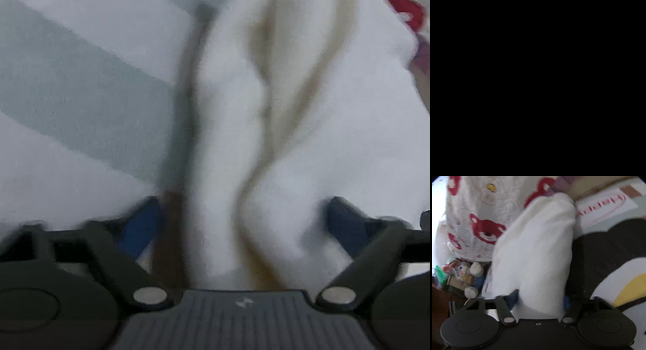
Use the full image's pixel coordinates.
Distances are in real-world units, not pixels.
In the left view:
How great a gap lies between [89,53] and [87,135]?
0.159ft

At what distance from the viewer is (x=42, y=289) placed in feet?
0.208

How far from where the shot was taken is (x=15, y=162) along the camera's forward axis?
0.408 feet

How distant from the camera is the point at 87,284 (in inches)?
2.65

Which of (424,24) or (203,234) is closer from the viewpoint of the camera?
(203,234)

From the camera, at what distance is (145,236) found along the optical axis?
11.9 centimetres

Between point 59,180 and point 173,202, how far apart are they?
0.062m

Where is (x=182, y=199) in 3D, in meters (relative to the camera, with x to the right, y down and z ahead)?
(-0.018, 0.014, 0.177)

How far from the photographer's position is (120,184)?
0.155 m

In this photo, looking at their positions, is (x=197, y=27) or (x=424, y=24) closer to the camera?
(x=197, y=27)

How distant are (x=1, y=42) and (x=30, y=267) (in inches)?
4.89

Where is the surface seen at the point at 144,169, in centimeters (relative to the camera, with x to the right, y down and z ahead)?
(-3.7, -0.3, 16.6)

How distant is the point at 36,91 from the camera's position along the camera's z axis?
0.137 m

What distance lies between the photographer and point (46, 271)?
6.9 centimetres

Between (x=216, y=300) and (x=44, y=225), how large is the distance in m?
0.097

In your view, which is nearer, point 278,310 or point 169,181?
point 278,310

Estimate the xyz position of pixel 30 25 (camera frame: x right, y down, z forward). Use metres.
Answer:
(-0.103, -0.077, 0.139)

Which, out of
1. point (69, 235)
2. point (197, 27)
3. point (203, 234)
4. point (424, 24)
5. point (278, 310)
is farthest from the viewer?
point (424, 24)

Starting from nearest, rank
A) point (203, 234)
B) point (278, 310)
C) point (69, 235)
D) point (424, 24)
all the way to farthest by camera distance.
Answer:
point (278, 310), point (69, 235), point (203, 234), point (424, 24)

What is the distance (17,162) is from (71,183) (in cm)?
2.8

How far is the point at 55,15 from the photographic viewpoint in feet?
0.491

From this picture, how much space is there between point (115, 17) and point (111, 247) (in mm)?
151

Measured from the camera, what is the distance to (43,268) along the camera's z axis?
0.070 meters
